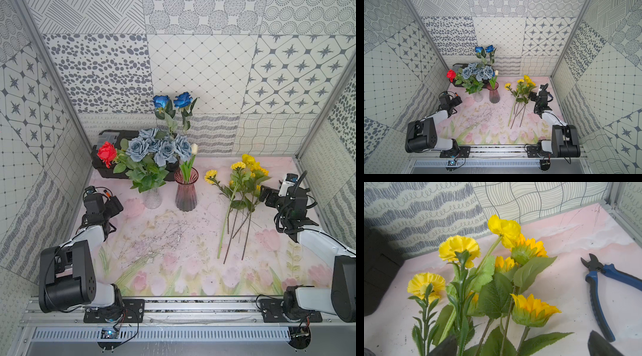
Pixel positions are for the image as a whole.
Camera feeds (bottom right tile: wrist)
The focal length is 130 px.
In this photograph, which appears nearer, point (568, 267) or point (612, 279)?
point (612, 279)

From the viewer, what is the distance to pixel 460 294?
0.732ft

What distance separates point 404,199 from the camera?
0.39 metres

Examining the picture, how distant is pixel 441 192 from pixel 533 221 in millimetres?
268

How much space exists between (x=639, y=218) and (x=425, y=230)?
629 millimetres

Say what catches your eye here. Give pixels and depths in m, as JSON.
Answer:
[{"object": "yellow flowers", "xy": [496, 275], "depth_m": 0.251}]

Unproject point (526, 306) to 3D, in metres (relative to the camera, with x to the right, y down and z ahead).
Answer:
(0.036, 0.051, 0.196)

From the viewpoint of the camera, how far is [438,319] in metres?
0.26

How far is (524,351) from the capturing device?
199 millimetres

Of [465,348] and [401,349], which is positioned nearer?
[465,348]

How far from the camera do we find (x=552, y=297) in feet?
0.83

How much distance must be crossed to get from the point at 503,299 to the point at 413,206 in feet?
1.22

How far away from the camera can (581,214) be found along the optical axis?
350 mm

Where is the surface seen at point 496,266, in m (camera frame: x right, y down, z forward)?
(-0.010, -0.004, 0.262)

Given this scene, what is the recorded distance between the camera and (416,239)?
491 millimetres

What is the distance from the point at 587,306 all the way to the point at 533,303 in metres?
0.11

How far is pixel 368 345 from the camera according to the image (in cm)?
34.7

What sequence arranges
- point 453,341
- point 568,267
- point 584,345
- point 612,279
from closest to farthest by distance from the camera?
1. point 453,341
2. point 584,345
3. point 612,279
4. point 568,267
